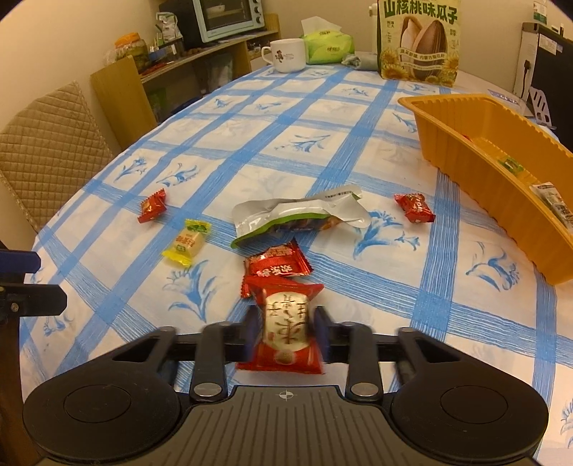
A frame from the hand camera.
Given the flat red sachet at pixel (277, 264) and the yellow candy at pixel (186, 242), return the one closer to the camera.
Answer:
flat red sachet
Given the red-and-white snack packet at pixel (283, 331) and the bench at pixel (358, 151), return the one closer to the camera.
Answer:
red-and-white snack packet
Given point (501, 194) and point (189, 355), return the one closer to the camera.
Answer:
point (189, 355)
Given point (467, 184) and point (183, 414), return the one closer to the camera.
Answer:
point (183, 414)
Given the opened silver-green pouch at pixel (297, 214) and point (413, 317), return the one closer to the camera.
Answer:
point (413, 317)
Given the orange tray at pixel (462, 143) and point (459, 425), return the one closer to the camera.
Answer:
point (459, 425)
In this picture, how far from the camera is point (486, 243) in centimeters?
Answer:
20
